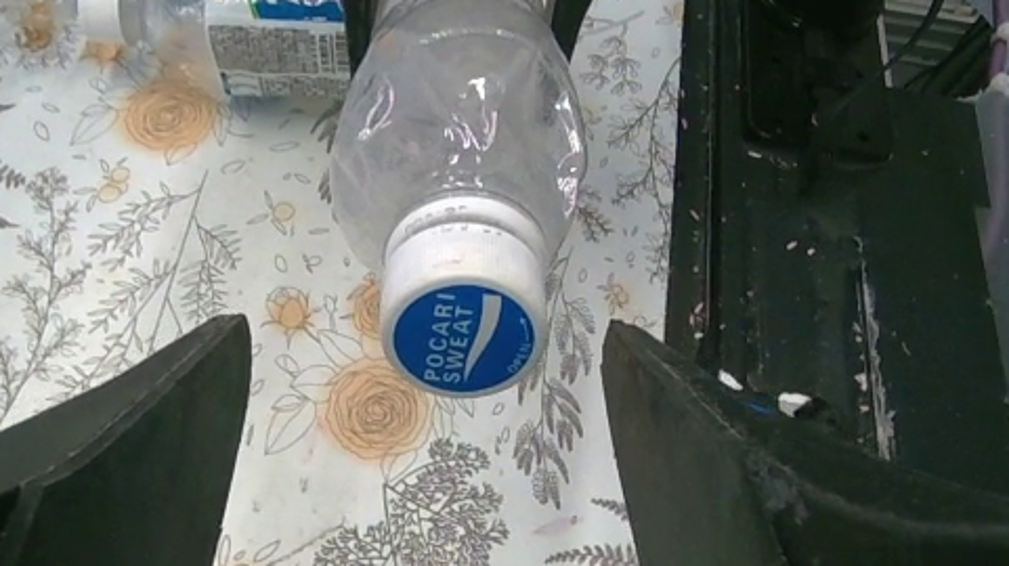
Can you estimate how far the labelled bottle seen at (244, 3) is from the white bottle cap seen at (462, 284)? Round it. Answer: 9 in.
